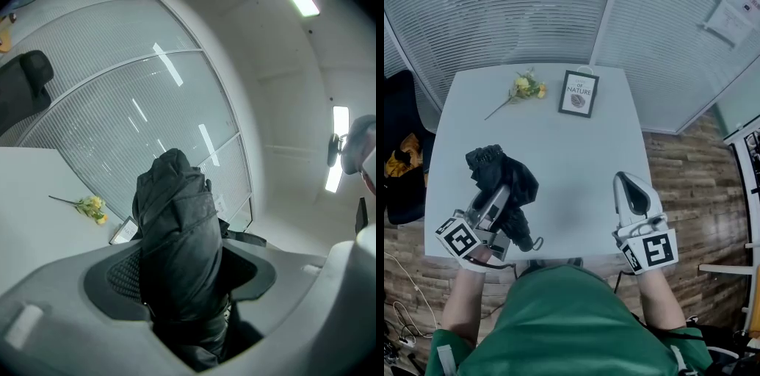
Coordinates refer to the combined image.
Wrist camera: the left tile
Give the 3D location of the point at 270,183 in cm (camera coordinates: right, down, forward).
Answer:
(203.2, -9.4, 239.8)

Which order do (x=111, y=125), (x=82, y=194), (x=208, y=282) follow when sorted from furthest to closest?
(x=111, y=125), (x=82, y=194), (x=208, y=282)

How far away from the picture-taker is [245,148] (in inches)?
57.63

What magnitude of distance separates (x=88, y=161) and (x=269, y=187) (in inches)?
128.57

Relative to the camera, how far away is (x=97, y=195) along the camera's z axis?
0.681m

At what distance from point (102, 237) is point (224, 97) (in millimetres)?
1705

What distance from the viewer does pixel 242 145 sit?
1433 mm

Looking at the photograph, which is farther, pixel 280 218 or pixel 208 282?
pixel 280 218

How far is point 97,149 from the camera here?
610 millimetres

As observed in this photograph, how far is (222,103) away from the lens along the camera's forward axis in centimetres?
108.4

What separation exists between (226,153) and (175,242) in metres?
1.391

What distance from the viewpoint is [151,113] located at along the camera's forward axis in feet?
2.428

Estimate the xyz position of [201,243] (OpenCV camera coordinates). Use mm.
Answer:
(11, 45, 84)

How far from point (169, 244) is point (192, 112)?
44.49 inches

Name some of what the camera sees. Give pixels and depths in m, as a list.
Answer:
- umbrella (179, 249): 0.078 m

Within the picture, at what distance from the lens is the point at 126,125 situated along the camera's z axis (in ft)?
2.199

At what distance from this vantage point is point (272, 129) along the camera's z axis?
1575mm

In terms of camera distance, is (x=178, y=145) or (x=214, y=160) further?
(x=214, y=160)
